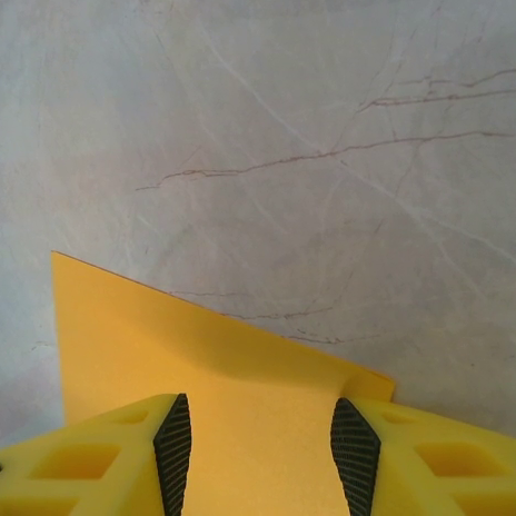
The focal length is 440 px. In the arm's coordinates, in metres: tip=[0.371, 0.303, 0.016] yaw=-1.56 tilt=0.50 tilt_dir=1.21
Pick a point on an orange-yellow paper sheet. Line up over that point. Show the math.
Orange-yellow paper sheet: at (263, 393)
Where the gripper would land: (279, 399)
Gap right in the picture ≈ -0.004 m
Gap up in the picture ≈ 0.001 m
Picture right, in the arm's axes = (cos(yaw), sin(yaw)) = (cos(-1.56), sin(-1.56)) = (0.011, -1.000)
Picture up, in the arm's axes = (-sin(yaw), cos(yaw)) = (1.000, 0.011)
Move = gap right × picture right + gap up × picture up = -0.004 × (0.011, -1.000) + 0.001 × (1.000, 0.011) = (0.001, 0.004) m
Target = tip + move = (0.371, 0.303) + (0.001, 0.004) = (0.372, 0.307) m
Length of the move = √(0.001² + 0.004²) = 0.004 m
Lined up to begin with (within 0.02 m)? 0.004 < 0.02, so yes
